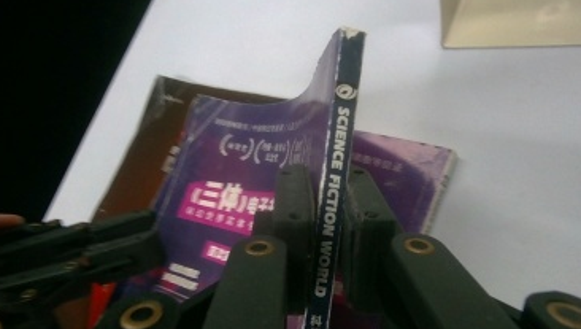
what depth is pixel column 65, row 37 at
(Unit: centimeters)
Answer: 105.3cm.
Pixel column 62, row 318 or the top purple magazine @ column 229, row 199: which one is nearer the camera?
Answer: The top purple magazine @ column 229, row 199.
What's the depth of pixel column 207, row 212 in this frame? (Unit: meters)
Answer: 0.205m.
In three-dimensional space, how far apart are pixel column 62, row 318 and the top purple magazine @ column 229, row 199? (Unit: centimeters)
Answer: 21.3cm.
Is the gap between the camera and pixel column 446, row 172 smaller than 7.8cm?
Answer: No.
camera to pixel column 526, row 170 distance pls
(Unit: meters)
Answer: 0.134m.
